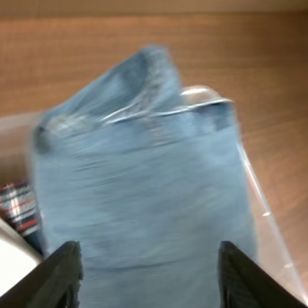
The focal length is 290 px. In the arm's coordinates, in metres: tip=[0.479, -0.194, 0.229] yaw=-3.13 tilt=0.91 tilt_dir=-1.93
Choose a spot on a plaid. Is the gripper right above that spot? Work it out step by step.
Plaid: pixel (8, 201)
Where the gripper would land: (49, 261)
Gap right in the image: about -0.047 m
Gap up in the image: about 0.043 m
Image right, in the arm's axes = (cos(yaw), sin(yaw)) = (cos(-3.13), sin(-3.13)) = (-1.000, -0.012)
Image up, in the arm's axes = (-sin(yaw), cos(yaw)) = (0.012, -1.000)
Move = gap right * image right + gap up * image up = -0.047 * (-1.000, -0.012) + 0.043 * (0.012, -1.000) = (0.048, -0.042) m
New position = tip + move = (0.479, -0.194) + (0.048, -0.042) = (0.527, -0.236) m
Length of the move = sqrt(0.048^2 + (-0.042)^2) = 0.064 m
Lined up (within 0.02 m)? 0.064 >= 0.02, so no
